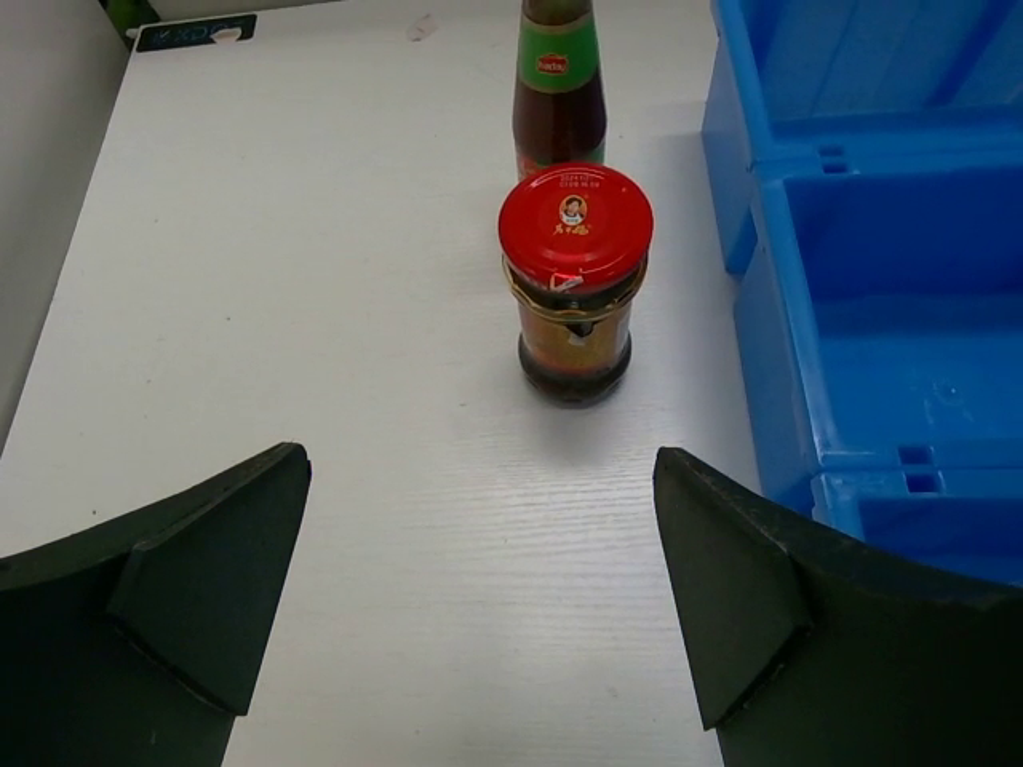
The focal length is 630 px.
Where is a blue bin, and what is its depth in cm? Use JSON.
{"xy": [825, 87], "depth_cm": 42.0}
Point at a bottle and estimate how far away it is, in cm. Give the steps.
Pixel: (560, 115)
Edge pixels: (515, 90), (601, 90)
Span in pixels = 601 - 515 = 86 px
Actual span ≈ 4.4 cm
Depth = focal length * actual span / span in pixels = 630 * 4.4 / 86 = 32.2 cm
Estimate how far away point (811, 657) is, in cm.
7.4
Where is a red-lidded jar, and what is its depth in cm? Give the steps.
Pixel: (577, 222)
Edge pixels: (506, 269), (635, 292)
Span in pixels = sqrt((635 - 506)^2 + (292 - 269)^2) = 131 px
Actual span ≈ 5.8 cm
Depth = focal length * actual span / span in pixels = 630 * 5.8 / 131 = 27.9 cm
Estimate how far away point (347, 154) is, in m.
0.481
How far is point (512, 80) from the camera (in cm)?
49.5
